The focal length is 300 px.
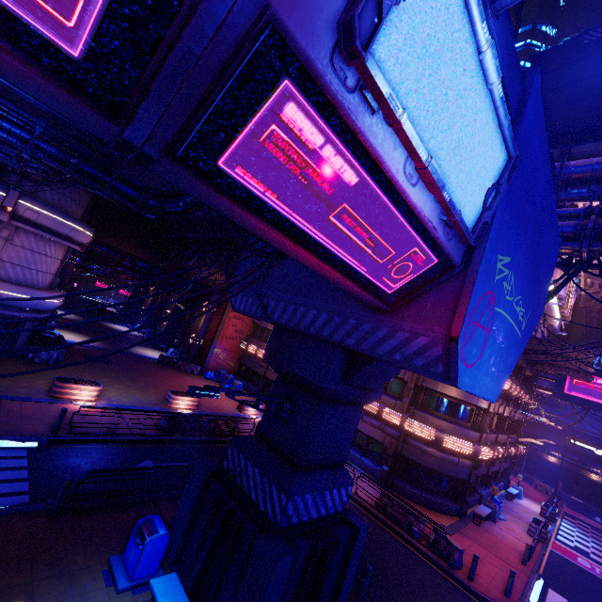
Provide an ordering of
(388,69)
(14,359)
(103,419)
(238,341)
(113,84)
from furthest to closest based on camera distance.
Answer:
(238,341)
(14,359)
(103,419)
(388,69)
(113,84)

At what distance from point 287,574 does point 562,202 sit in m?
17.1

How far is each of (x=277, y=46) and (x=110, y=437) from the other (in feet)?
54.3

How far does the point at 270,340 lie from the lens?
31.3 ft

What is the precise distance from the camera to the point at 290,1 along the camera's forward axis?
2250mm

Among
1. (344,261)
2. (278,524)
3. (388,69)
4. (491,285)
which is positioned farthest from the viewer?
(278,524)

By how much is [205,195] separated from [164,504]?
11969mm

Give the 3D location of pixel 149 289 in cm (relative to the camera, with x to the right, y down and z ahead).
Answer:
(-2555, -198, 5062)

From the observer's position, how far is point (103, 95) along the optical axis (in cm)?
238

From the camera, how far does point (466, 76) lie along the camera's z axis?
3.43m

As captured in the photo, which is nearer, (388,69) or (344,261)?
(388,69)

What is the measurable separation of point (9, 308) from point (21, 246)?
3467 mm

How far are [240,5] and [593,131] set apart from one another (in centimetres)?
1618

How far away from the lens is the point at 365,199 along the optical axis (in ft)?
12.5

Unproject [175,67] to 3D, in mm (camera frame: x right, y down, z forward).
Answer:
(-953, -1775, 2285)

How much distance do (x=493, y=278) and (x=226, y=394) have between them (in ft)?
20.5

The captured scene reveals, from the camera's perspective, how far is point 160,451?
14633 mm

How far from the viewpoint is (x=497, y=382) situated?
7398 mm

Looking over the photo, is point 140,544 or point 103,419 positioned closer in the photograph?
point 140,544

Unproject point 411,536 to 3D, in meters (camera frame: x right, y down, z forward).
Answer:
(5.38, 11.47, 14.65)

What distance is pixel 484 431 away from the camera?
20109 millimetres

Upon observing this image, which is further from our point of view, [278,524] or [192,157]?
[278,524]

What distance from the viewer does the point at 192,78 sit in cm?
236
